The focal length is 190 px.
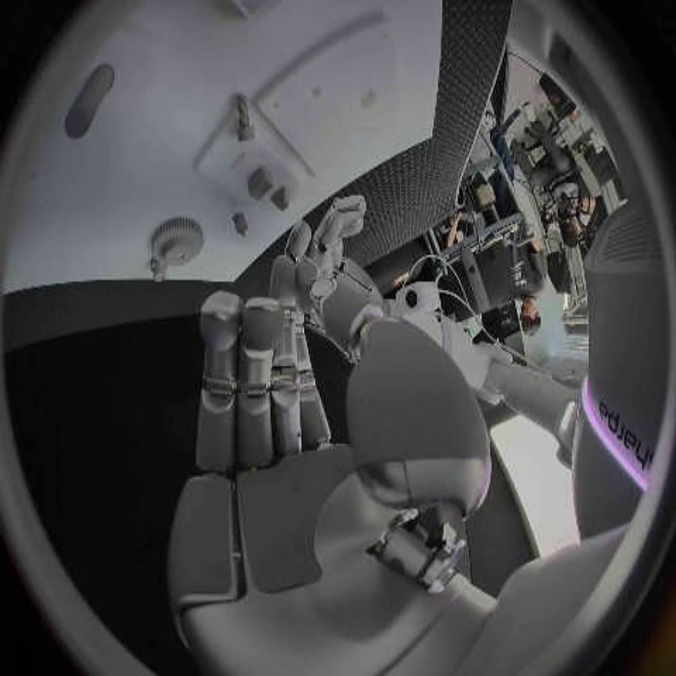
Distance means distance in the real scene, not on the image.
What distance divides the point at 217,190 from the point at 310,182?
11.0 centimetres

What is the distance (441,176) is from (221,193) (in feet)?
1.249

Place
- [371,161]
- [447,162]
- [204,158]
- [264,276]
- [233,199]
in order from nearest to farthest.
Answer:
[204,158], [233,199], [371,161], [447,162], [264,276]

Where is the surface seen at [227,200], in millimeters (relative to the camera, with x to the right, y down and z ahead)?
(-115, -119, 167)

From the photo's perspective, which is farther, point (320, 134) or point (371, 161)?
point (371, 161)

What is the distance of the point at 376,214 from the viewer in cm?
36.6

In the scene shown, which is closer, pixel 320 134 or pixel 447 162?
pixel 320 134

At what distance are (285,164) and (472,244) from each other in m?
1.362

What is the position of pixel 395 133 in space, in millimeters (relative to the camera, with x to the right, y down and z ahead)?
(72, -192, 166)

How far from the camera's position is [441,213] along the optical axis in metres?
0.469

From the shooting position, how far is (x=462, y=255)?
106.7 centimetres

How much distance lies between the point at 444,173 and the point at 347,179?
0.727ft

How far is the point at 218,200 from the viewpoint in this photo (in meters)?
0.160

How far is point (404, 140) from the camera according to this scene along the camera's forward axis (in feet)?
0.596

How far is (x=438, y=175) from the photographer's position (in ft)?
0.929

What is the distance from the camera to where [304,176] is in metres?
0.191

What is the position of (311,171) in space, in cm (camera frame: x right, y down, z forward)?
(-2.5, -15.4, 18.7)

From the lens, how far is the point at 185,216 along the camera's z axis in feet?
0.486

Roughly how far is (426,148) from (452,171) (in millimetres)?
127

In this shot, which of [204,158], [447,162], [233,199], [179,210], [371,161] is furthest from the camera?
[447,162]

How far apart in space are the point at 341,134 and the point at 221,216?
0.494ft

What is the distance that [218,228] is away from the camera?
0.646 feet

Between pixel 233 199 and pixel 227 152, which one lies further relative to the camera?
pixel 233 199
